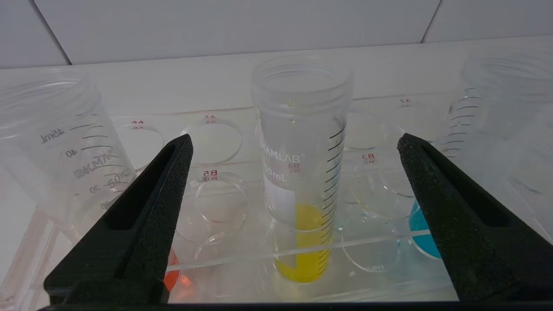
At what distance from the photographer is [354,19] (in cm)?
42.3

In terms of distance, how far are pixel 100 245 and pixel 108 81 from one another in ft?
1.304

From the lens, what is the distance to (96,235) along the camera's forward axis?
7.3cm

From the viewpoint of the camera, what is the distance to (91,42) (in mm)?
401

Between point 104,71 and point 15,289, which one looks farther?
point 104,71

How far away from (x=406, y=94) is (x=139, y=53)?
398 mm

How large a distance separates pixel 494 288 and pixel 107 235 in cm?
9.9

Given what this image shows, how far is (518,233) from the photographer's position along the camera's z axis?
7.3 centimetres

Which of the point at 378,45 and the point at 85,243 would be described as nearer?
the point at 85,243

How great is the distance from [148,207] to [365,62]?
0.425m

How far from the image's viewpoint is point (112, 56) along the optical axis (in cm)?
42.0

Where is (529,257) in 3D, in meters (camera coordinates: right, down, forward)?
(0.061, 0.025, 0.066)

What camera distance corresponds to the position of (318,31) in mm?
432

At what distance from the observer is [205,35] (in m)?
0.415

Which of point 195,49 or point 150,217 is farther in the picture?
point 195,49

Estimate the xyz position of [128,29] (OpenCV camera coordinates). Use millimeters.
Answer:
(-206, -176, 392)

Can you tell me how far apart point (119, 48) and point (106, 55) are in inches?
1.08

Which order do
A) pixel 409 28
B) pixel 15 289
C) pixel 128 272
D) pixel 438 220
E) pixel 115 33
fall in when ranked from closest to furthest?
1. pixel 128 272
2. pixel 438 220
3. pixel 15 289
4. pixel 115 33
5. pixel 409 28

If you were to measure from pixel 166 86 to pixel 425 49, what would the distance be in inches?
16.23

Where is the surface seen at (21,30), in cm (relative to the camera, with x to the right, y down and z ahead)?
(-34.0, -16.7, 37.4)

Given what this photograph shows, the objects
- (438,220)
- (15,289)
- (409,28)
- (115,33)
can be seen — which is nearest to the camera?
(438,220)

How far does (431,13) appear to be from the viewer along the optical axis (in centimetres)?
42.2

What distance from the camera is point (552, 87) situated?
0.894ft
